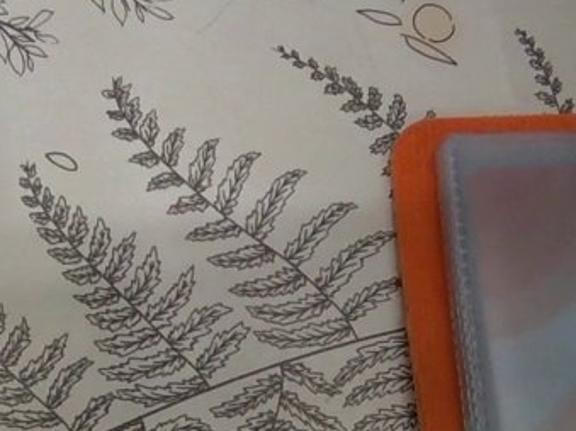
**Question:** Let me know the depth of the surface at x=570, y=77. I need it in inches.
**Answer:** 5.0 in

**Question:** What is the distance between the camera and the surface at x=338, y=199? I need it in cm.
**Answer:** 11.1 cm

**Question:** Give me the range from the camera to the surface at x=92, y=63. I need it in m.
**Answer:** 0.107 m

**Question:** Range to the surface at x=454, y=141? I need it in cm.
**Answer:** 11.5 cm

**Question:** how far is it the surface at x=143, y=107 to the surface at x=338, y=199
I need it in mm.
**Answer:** 35 mm

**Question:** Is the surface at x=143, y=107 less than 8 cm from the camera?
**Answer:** no

